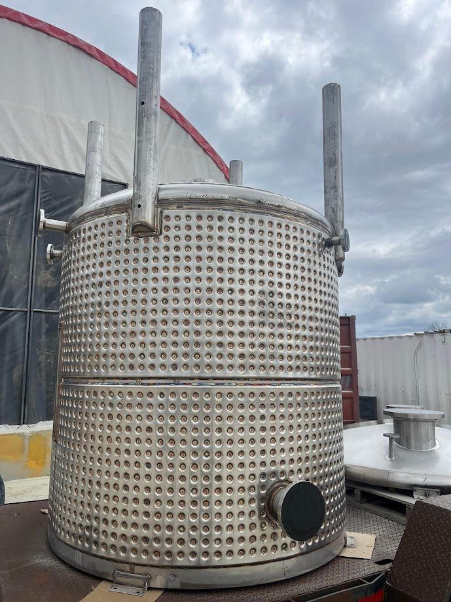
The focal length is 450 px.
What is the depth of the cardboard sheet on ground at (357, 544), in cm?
222.5
